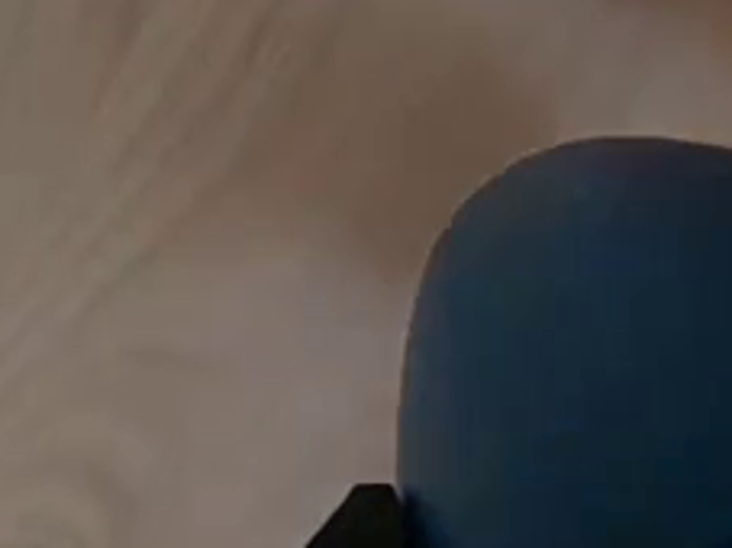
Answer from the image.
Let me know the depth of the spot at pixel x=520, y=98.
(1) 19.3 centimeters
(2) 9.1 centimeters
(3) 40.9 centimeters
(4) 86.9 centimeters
(1)
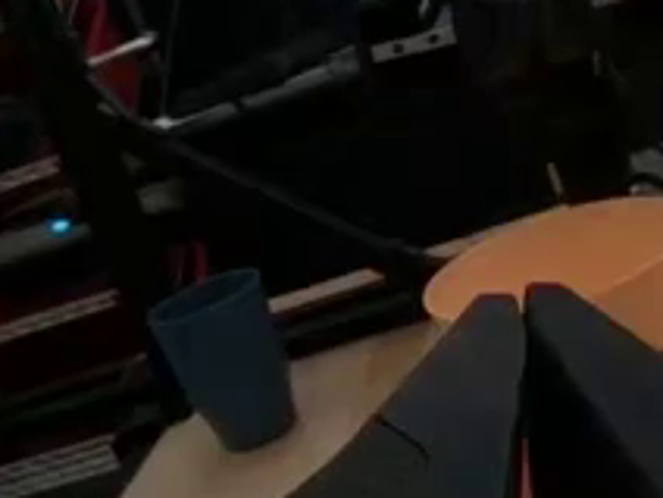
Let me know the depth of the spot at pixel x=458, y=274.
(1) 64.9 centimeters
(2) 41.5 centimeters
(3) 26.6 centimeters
(1)
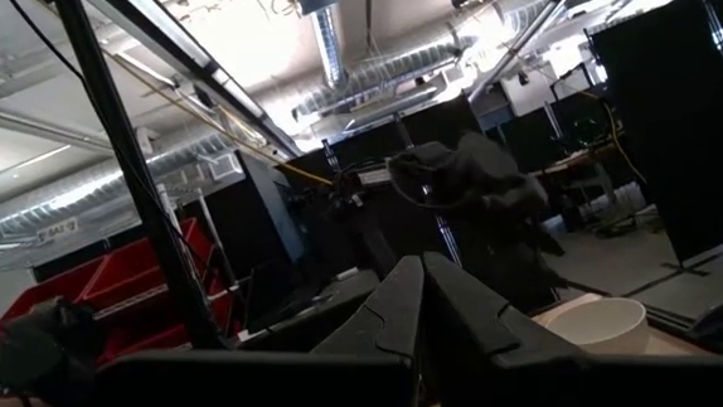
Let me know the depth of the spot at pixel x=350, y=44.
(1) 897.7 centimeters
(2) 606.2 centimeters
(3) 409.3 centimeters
(3)
